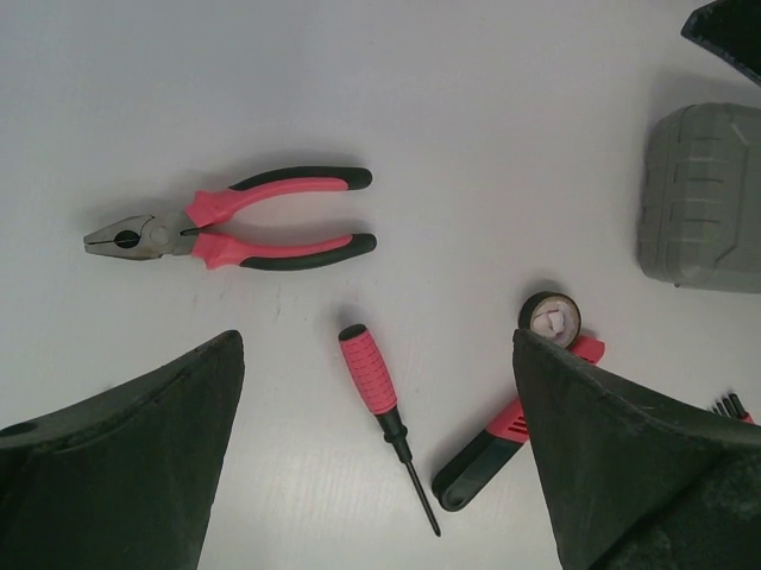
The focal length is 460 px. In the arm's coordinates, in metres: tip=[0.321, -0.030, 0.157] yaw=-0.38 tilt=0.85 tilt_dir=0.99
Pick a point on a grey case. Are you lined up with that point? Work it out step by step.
Grey case: pixel (702, 201)
Spot straight below the gripper: (329, 305)
Offset right in the image: about 0.238 m
Offset up in the image: about 0.064 m
Image right, in the arm's axes = (cos(yaw), sin(yaw)) = (cos(-0.38), sin(-0.38)) = (0.929, -0.371)
Image up, in the arm's axes = (-sin(yaw), cos(yaw)) = (0.371, 0.929)
Move = offset right * image right + offset up * image up = 0.238 * (0.929, -0.371) + 0.064 * (0.371, 0.929) = (0.245, -0.029) m
Target = tip + move = (0.321, -0.030) + (0.245, -0.029) = (0.566, -0.059) m
Length of the move = sqrt(0.245^2 + (-0.029)^2) = 0.247 m
Lined up (within 0.02 m)? 0.247 >= 0.02, so no
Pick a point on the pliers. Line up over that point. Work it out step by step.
Pliers: pixel (149, 236)
Spot straight below the gripper: (329, 305)
Offset right in the image: about -0.100 m
Offset up in the image: about 0.042 m
Image right, in the arm's axes = (cos(yaw), sin(yaw)) = (cos(-0.38), sin(-0.38)) = (0.929, -0.371)
Image up, in the arm's axes = (-sin(yaw), cos(yaw)) = (0.371, 0.929)
Move = offset right * image right + offset up * image up = -0.100 * (0.929, -0.371) + 0.042 * (0.371, 0.929) = (-0.077, 0.076) m
Target = tip + move = (0.321, -0.030) + (-0.077, 0.076) = (0.244, 0.046) m
Length of the move = sqrt((-0.077)^2 + 0.076^2) = 0.108 m
Lined up to begin with (within 0.02 m)? 0.108 >= 0.02, so no
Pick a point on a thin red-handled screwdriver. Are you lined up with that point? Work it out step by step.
Thin red-handled screwdriver: pixel (369, 371)
Spot straight below the gripper: (329, 305)
Offset right in the image: about 0.021 m
Offset up in the image: about -0.039 m
Image right, in the arm's axes = (cos(yaw), sin(yaw)) = (cos(-0.38), sin(-0.38)) = (0.929, -0.371)
Image up, in the arm's axes = (-sin(yaw), cos(yaw)) = (0.371, 0.929)
Move = offset right * image right + offset up * image up = 0.021 * (0.929, -0.371) + (-0.039) * (0.371, 0.929) = (0.005, -0.044) m
Target = tip + move = (0.321, -0.030) + (0.005, -0.044) = (0.326, -0.074) m
Length of the move = sqrt(0.005^2 + (-0.044)^2) = 0.044 m
Lined up (within 0.02 m)? 0.044 >= 0.02, so no
